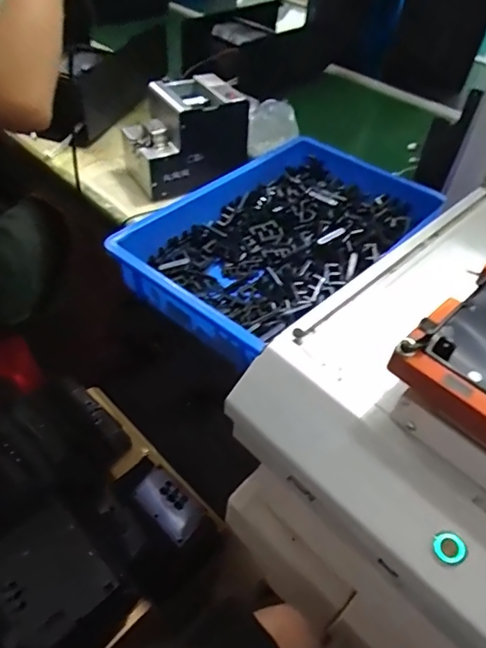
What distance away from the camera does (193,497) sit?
2.518 feet

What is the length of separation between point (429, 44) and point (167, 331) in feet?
3.636

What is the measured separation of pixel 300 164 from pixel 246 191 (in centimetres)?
15.0

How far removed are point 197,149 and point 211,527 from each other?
0.603m

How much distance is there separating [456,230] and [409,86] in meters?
1.007

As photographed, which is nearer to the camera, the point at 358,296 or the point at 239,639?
the point at 358,296

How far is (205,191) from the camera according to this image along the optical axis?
70.5 centimetres

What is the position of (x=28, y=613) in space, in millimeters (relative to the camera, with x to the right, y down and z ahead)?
(-282, 381, 631)

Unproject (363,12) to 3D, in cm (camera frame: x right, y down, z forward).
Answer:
(32.4, -83.6, 128.6)

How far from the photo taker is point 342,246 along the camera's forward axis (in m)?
0.672

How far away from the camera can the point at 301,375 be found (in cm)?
38.8

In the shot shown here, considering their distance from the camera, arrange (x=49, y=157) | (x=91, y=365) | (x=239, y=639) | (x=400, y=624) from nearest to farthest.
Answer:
(x=400, y=624) → (x=239, y=639) → (x=49, y=157) → (x=91, y=365)

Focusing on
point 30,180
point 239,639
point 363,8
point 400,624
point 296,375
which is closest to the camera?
point 296,375

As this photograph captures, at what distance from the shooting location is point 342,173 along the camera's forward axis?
0.798 metres

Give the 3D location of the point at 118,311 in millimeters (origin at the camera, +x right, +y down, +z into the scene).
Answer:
(-393, -39, 1517)

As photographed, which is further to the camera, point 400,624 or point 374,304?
point 400,624

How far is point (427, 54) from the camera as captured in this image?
128.0 centimetres

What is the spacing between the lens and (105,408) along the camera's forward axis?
0.928m

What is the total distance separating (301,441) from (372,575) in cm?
31.7

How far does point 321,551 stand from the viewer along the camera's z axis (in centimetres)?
61.9

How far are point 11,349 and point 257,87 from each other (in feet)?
2.913

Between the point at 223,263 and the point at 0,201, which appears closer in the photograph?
the point at 223,263

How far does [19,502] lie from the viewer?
0.731 meters
